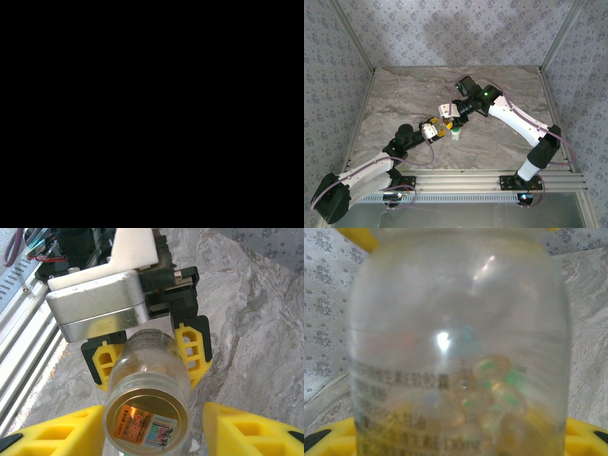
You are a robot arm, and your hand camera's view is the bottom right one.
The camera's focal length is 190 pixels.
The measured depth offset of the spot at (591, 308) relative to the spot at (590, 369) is 8.8 cm.
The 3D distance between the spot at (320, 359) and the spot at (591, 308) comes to 66.6 cm.
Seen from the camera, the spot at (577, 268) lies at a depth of 47.3 cm.
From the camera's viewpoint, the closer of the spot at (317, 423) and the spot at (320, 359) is the spot at (317, 423).
